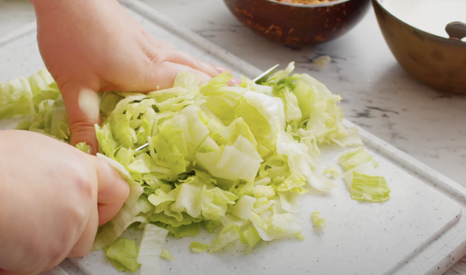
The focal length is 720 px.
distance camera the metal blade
647 mm, roughly.
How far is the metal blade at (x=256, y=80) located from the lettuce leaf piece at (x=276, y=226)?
About 160 mm.
